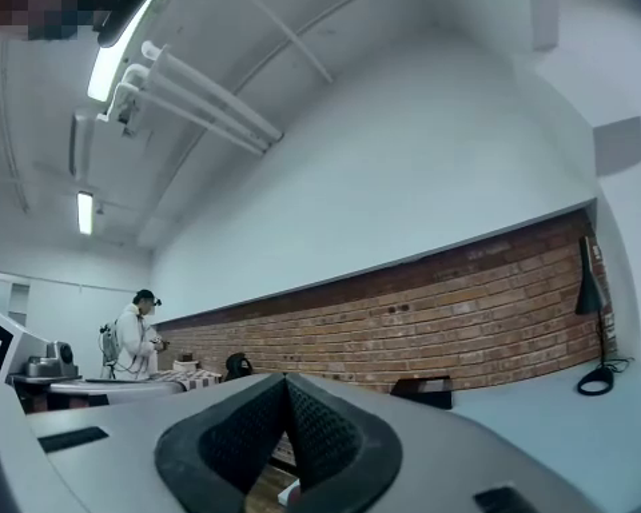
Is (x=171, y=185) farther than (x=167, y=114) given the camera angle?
Yes

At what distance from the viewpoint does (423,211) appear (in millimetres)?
940

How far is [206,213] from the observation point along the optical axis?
221.5cm

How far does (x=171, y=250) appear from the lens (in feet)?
9.046

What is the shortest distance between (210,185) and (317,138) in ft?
5.492

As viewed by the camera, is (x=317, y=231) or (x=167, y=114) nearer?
(x=317, y=231)

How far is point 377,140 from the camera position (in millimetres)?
1147

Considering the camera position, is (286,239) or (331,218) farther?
(286,239)

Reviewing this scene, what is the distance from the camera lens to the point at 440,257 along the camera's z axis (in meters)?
0.979

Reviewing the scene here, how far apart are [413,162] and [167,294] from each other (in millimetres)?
3457

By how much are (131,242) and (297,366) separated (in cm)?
443.7

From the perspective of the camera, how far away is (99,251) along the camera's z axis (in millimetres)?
2537

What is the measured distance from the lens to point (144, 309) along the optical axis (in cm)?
143.6

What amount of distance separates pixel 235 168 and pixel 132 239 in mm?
3241

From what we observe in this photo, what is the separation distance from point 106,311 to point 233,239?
11.183ft

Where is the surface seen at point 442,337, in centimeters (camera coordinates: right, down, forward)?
(60.9, 37.8, 88.4)

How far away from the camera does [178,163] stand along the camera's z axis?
1992 millimetres

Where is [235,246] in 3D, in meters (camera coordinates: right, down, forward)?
(-0.763, -0.100, 1.707)

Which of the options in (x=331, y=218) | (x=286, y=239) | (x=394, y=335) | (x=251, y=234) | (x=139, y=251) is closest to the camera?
(x=394, y=335)

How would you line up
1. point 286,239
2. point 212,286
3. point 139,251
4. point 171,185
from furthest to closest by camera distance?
point 139,251
point 171,185
point 212,286
point 286,239

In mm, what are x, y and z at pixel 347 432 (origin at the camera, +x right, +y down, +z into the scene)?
(11, 58, 53)

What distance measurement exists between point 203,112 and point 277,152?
0.803 metres

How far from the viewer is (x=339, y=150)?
129.2 cm
